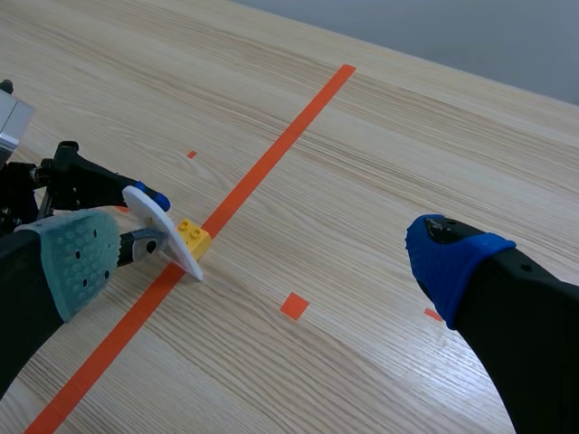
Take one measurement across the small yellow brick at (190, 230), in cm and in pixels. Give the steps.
True span ≈ 3.7 cm
Edges: (183, 219), (204, 251)
Span in pixels = sqrt((204 - 183)^2 + (251 - 219)^2) = 38 px
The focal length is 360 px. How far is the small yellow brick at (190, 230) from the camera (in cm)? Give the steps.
Depth = focal length * true span / span in pixels = 360 * 3.7 / 38 = 35.1 cm
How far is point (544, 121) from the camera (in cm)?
41.8
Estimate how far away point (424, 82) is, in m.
0.46
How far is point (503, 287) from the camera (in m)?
0.08
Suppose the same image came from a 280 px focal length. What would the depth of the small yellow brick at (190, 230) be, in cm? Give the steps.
Depth = focal length * true span / span in pixels = 280 * 3.7 / 38 = 27.3 cm
